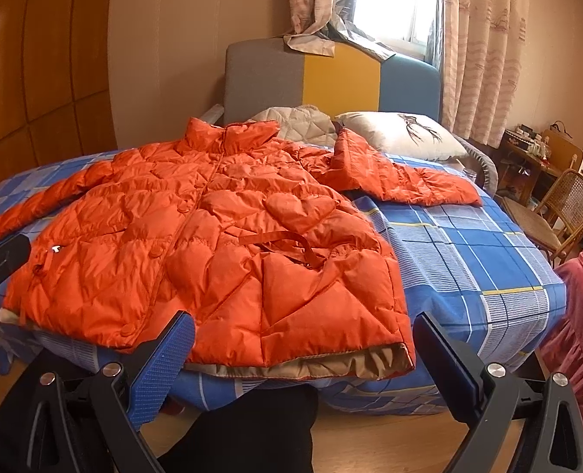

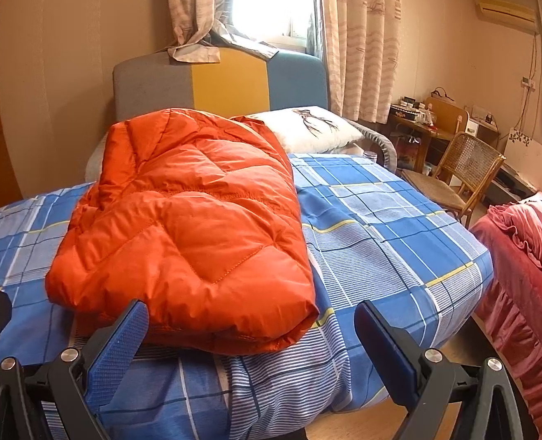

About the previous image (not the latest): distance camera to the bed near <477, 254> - 36.5 centimetres.
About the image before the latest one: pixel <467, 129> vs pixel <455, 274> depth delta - 95.7 centimetres.
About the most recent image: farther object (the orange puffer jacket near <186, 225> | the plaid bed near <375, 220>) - The plaid bed.
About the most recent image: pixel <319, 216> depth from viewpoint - 44.3 centimetres.
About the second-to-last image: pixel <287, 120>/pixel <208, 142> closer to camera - Pixel <208, 142>.
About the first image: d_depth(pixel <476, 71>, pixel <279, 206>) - 68.8 centimetres.
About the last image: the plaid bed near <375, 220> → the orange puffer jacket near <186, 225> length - 37.3 centimetres.
